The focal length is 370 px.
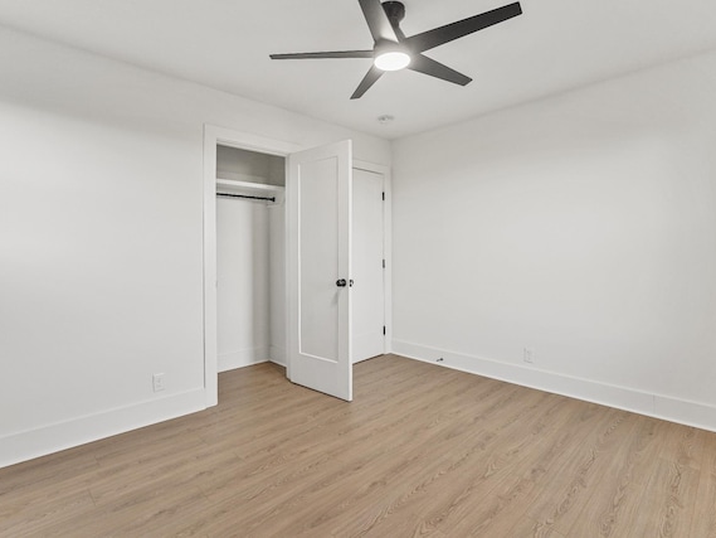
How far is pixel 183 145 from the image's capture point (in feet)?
9.60

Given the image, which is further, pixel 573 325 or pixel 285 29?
pixel 573 325

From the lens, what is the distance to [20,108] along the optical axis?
228cm

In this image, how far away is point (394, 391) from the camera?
3385 millimetres

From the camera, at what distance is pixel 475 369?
153 inches

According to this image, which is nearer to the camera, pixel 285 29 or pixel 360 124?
pixel 285 29

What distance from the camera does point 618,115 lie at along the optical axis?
117 inches

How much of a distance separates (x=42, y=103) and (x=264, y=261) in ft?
7.92

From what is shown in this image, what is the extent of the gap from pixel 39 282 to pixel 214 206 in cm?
127

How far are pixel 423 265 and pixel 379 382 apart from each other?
58.2 inches

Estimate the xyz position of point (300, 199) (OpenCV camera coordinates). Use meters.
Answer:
(-0.55, -0.66, 3.52)

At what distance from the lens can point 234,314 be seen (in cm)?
411

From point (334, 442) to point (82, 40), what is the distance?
3.09m

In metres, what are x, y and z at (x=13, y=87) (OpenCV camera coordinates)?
(-2.10, -1.10, 2.26)

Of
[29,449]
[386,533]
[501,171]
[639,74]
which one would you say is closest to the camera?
[386,533]

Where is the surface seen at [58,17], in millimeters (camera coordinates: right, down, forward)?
(-1740, -1462, 2152)

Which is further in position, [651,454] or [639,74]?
[639,74]

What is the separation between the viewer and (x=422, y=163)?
435 cm

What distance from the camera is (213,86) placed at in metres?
3.05

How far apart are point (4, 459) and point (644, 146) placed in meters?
4.83

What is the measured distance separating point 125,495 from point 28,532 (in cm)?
38

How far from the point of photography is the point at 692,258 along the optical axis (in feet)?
8.78

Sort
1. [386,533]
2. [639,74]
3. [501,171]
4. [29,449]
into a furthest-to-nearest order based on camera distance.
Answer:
[501,171]
[639,74]
[29,449]
[386,533]
